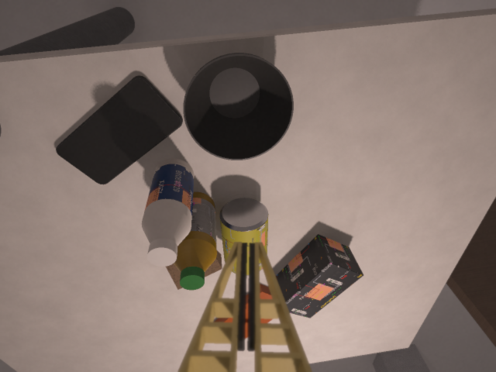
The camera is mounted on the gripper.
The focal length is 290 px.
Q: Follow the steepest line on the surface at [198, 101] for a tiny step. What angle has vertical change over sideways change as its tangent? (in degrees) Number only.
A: 60
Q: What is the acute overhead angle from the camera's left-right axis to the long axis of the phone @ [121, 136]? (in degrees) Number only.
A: 36
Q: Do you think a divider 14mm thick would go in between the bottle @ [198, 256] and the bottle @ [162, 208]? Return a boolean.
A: false
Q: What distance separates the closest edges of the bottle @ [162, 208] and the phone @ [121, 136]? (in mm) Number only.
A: 24
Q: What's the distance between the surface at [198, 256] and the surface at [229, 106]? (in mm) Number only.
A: 196
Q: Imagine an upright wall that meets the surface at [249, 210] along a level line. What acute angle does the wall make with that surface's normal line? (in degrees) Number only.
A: 90
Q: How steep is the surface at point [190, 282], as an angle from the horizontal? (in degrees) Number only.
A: 0
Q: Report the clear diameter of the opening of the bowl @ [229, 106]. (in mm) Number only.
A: 117
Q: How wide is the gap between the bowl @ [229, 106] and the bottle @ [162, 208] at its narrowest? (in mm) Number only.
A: 61
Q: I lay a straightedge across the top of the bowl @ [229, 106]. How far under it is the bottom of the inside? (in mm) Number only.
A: 61
